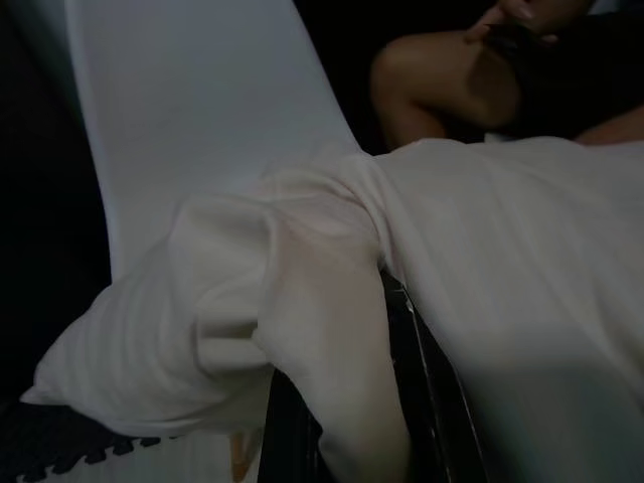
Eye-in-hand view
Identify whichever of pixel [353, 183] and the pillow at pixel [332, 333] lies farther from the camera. pixel [353, 183]
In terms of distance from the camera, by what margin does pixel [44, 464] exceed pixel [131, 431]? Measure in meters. 0.688
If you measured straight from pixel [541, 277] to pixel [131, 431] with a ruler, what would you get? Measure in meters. 0.151
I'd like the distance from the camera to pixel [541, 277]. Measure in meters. 0.095
